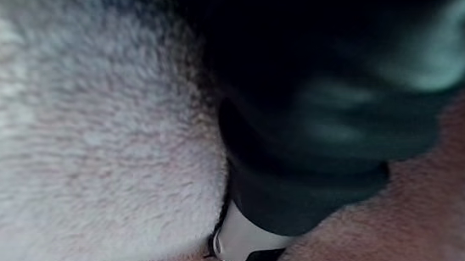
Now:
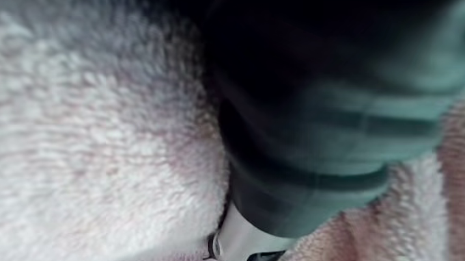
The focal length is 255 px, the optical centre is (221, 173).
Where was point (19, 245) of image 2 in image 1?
moved
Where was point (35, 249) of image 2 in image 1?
moved
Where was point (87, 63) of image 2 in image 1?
moved
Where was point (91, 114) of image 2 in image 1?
moved
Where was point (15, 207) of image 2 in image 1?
moved
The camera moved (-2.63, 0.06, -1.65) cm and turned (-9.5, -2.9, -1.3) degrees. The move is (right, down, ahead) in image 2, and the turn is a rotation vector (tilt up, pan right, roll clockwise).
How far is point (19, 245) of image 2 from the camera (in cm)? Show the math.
Match in image 1: it moved, so can't triangulate
Depth by eye ≈ 7.2 cm
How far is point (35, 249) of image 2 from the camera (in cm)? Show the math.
Match in image 1: it moved, so can't triangulate
Depth by eye ≈ 7.5 cm
